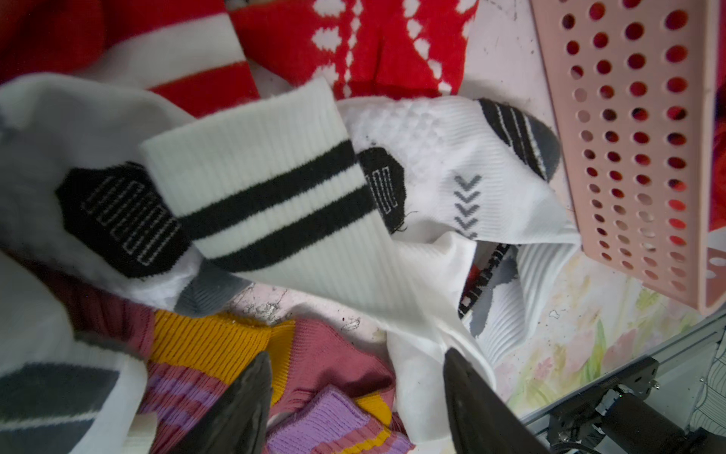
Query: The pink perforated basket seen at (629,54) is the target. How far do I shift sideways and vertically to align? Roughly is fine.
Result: 6 inches to the right / 4 inches up
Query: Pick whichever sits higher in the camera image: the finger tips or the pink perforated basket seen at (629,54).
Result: the pink perforated basket seen at (629,54)
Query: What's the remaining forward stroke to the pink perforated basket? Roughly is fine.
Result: roughly 4 inches
